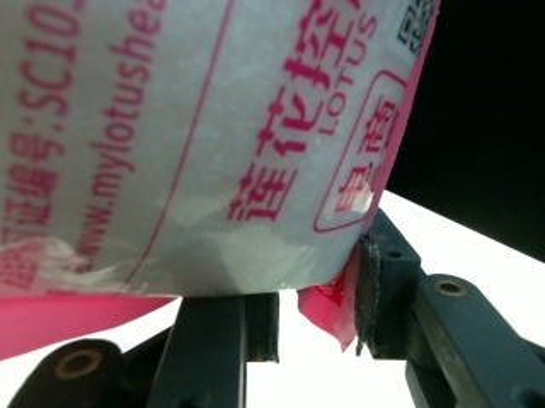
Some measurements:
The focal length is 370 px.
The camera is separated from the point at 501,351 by 5 centimetres.
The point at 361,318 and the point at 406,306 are 1 centimetre apart.
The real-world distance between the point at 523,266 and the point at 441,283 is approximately 25 centimetres.
